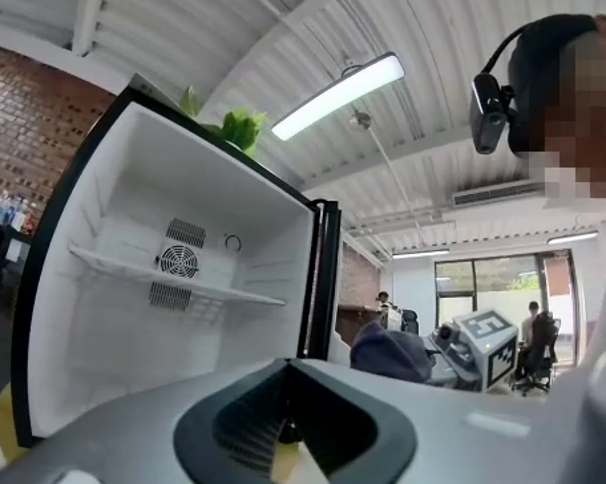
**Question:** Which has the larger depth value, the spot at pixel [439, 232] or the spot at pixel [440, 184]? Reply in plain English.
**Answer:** It would be the spot at pixel [439, 232].

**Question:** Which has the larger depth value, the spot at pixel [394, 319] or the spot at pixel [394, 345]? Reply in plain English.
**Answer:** It would be the spot at pixel [394, 319].

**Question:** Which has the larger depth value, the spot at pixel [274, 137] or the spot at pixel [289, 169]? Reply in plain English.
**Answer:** It would be the spot at pixel [289, 169].

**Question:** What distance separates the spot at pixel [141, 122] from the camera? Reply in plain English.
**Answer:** About 0.21 meters.

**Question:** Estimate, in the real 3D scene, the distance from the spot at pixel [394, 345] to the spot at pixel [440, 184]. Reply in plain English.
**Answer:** Somewhere around 3.29 meters.

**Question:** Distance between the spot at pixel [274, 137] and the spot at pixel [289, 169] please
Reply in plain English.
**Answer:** 0.62 meters or so.

